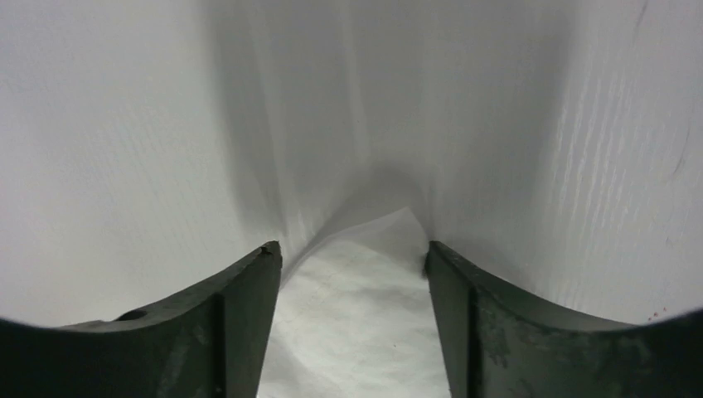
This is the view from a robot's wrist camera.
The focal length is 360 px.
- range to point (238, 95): 0.14 metres.
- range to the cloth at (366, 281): 0.17 metres.
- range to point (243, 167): 0.16 metres.
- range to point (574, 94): 0.13 metres.
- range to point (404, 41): 0.13 metres.
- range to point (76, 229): 0.19 metres.
